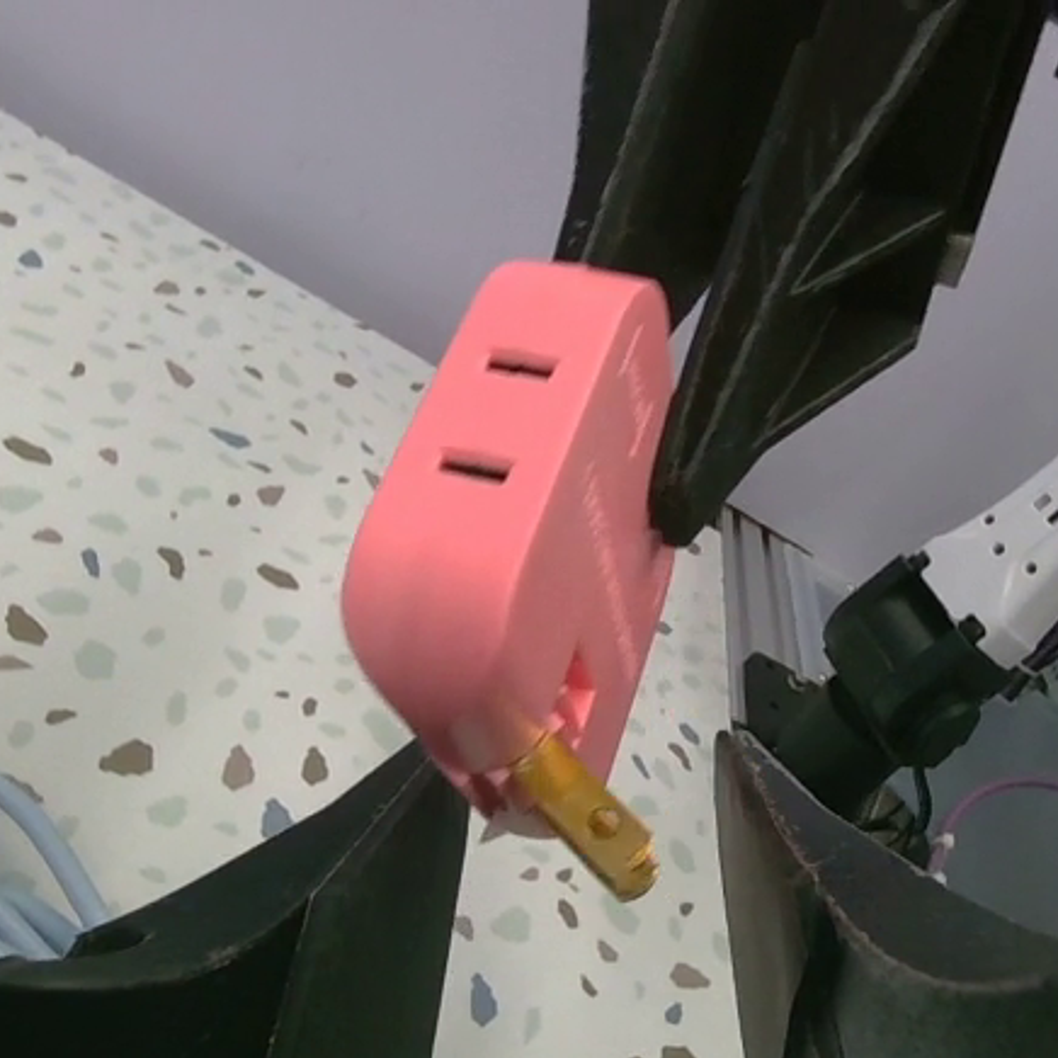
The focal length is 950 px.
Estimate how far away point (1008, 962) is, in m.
0.063
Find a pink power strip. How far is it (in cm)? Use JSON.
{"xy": [510, 564], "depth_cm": 8.4}
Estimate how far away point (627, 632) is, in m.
0.126
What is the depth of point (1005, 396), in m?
0.732
